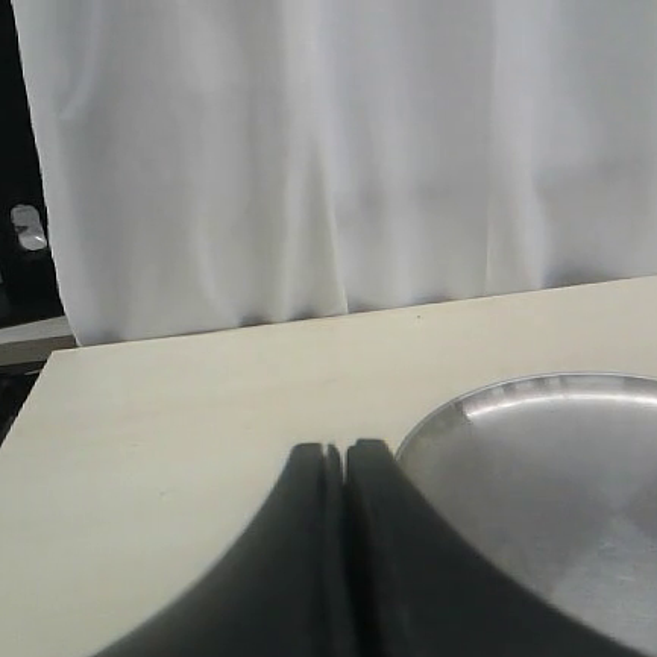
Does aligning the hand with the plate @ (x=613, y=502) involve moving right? yes
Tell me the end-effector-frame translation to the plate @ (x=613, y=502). right 15.4 cm / down 16.8 cm / forward 26.2 cm
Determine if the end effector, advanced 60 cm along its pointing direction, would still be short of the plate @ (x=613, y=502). no
